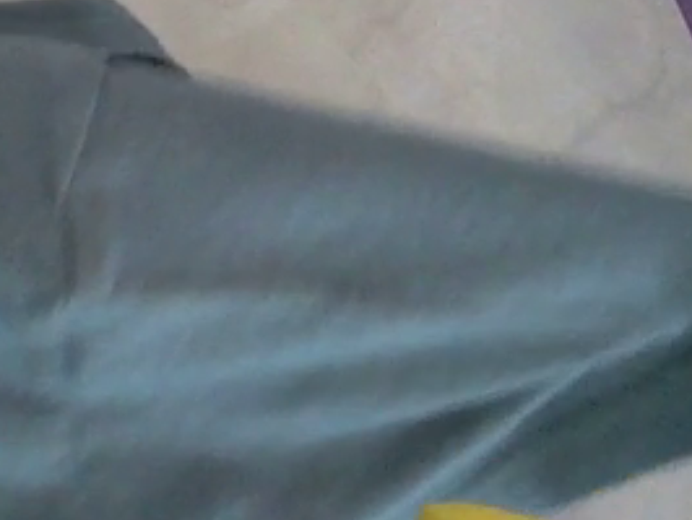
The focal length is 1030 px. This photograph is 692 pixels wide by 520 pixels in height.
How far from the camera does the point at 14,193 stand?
179 mm

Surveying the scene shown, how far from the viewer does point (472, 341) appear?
0.696 feet

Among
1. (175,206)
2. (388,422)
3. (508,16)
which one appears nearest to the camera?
(175,206)

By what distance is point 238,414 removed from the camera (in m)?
0.209

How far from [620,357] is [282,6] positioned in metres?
0.256

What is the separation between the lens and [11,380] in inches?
7.50

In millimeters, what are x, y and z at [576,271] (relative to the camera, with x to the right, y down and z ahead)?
(43, 2, 208)

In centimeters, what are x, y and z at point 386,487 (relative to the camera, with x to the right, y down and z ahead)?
(0.8, 4.7, 22.3)

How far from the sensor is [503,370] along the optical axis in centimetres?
21.8

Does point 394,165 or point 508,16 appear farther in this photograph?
point 508,16

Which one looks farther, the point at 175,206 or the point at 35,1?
the point at 35,1

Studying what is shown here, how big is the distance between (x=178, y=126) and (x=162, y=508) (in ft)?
0.259

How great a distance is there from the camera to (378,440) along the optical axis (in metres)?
0.221

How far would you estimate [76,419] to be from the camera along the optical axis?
0.198 m

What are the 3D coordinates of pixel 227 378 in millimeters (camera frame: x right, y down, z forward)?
(-23, 23, 203)

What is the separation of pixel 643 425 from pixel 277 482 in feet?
0.260

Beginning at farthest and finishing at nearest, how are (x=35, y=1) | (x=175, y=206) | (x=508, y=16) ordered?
1. (x=508, y=16)
2. (x=35, y=1)
3. (x=175, y=206)

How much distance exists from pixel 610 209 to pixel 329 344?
0.059 m

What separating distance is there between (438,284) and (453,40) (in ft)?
1.089

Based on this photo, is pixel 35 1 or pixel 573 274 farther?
pixel 35 1

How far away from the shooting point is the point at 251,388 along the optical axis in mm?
206

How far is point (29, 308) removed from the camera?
0.182 m

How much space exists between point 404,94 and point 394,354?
0.282 metres
